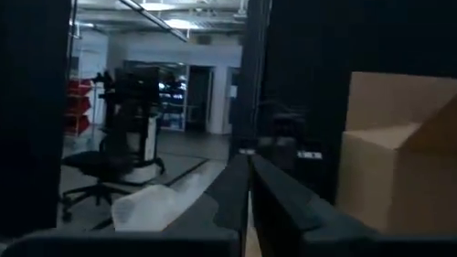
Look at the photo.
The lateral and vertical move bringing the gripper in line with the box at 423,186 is 236 mm to the right and 144 mm down.
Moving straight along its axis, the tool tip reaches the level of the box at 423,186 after 209 mm.
